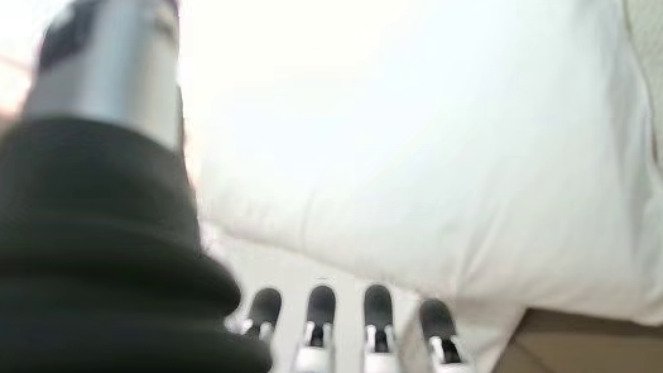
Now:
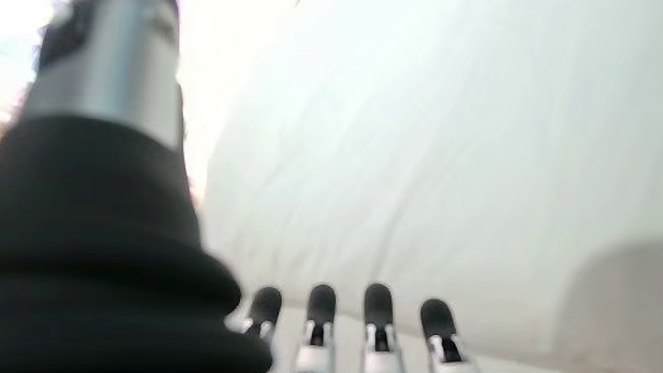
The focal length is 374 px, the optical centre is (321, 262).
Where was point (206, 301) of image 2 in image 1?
on the gripper
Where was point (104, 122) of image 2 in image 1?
on the gripper
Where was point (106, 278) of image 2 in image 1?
on the gripper
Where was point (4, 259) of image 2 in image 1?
on the gripper
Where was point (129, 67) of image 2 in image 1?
on the gripper
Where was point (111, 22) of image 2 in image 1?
on the gripper
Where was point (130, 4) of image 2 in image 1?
on the gripper
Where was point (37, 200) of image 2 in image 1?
on the gripper
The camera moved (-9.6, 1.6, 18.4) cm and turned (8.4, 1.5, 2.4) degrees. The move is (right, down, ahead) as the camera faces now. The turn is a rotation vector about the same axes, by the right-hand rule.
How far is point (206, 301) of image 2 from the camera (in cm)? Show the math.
In image 1: it moves with the camera, so can't triangulate
Estimated depth ≈ 6.3 cm
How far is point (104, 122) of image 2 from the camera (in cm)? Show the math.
In image 1: it moves with the camera, so can't triangulate
Estimated depth ≈ 5.7 cm
